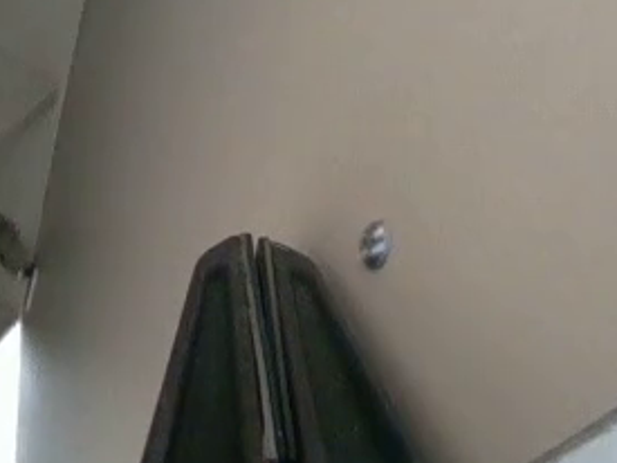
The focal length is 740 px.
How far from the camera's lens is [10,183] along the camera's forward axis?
1.904 feet

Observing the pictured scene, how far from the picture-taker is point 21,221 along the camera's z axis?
60.7 centimetres

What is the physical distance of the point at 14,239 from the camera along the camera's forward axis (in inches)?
24.37

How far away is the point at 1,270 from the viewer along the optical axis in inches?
25.30

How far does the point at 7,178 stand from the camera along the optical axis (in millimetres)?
578

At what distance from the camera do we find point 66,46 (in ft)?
1.641
